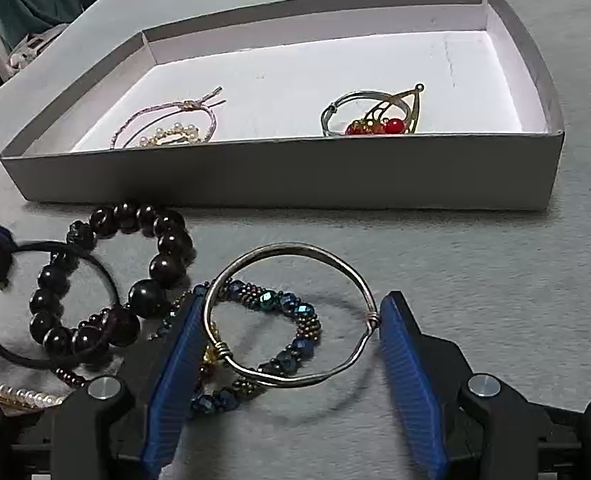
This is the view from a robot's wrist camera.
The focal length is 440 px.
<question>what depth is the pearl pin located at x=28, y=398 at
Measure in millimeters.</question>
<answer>137</answer>
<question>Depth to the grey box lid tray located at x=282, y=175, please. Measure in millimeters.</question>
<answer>169</answer>
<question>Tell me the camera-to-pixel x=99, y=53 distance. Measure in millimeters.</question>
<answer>434</answer>
